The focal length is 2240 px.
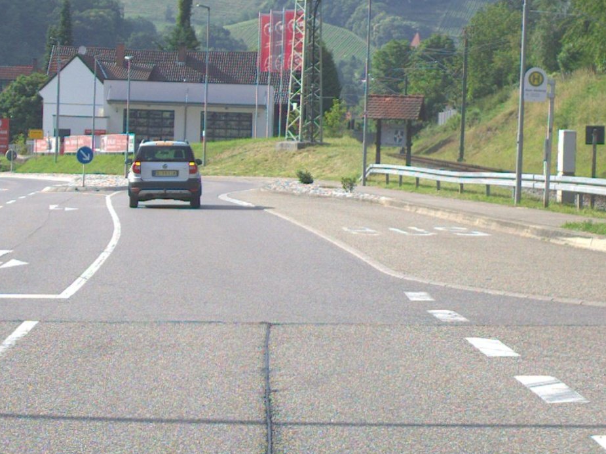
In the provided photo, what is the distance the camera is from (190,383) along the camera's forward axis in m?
14.4

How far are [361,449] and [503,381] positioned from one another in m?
3.56

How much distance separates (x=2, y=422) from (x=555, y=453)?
3042mm

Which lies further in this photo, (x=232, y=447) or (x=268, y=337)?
(x=268, y=337)

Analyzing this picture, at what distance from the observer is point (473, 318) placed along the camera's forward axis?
19.6 m

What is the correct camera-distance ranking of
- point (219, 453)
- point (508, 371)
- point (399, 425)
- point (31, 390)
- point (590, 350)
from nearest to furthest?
1. point (219, 453)
2. point (399, 425)
3. point (31, 390)
4. point (508, 371)
5. point (590, 350)

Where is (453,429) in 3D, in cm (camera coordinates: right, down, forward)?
(82, 110, 1230)

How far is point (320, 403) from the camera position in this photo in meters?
13.4

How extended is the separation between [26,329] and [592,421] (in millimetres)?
6860

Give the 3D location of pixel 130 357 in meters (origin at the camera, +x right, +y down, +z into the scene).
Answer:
(-1.23, 0.93, 15.99)

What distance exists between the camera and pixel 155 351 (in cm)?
1643

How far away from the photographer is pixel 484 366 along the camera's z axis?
15.7m

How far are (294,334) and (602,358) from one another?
9.18 ft

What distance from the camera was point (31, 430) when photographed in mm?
11844

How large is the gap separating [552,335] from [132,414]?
20.5 feet

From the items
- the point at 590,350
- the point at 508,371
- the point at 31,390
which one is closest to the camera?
the point at 31,390

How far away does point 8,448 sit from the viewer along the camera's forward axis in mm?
11146

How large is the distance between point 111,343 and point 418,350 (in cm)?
233

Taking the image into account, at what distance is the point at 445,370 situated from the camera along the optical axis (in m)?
15.3

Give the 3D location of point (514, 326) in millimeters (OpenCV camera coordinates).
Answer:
(1782, 829, 19002)

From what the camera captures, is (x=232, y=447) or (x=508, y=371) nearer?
(x=232, y=447)

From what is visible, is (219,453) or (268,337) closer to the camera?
(219,453)

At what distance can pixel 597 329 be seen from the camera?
18.8 m
